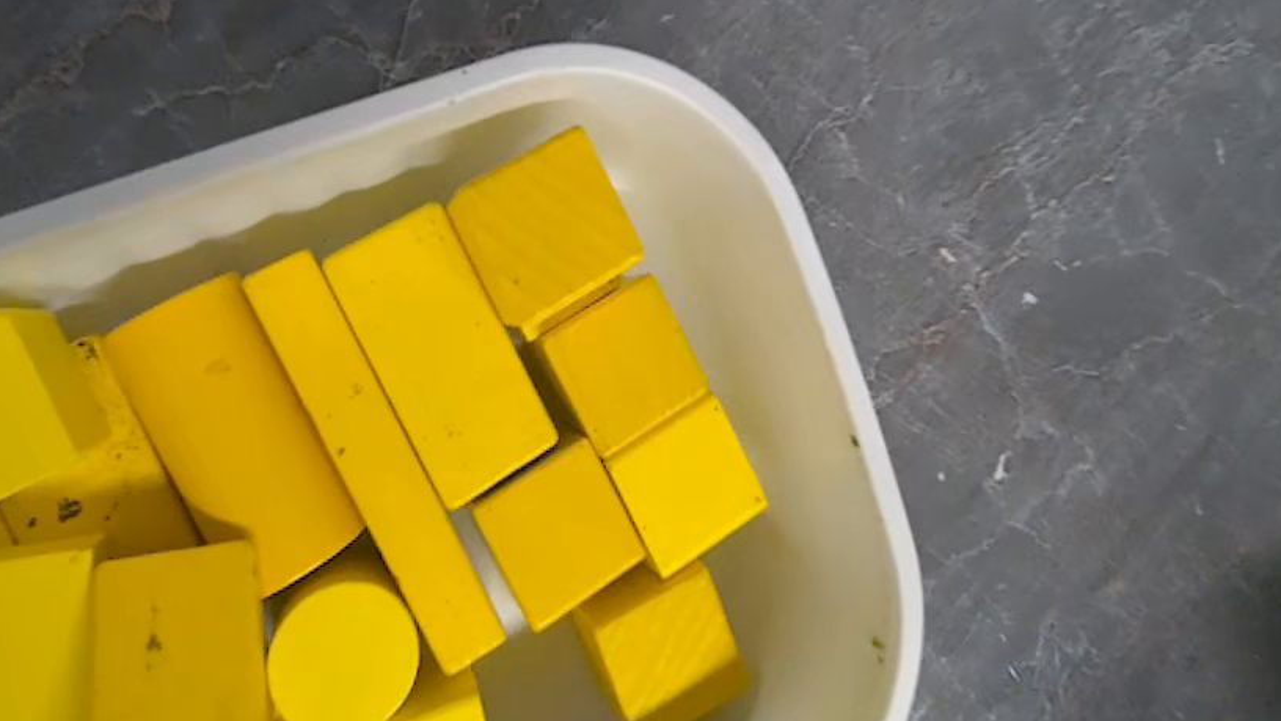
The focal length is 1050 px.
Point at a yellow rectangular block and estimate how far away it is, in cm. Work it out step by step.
Pixel: (405, 286)
Endpoints: (380, 232), (503, 478)
Size in the image = √((503 - 380)² + (478 - 232)²) = 275 px
Real size ≈ 5.7 cm
Distance = focal length × real size / size in the image = 1050 × 5.7 / 275 = 21.8 cm
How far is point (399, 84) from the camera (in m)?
0.26
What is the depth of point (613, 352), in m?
0.24
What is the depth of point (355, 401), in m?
0.22
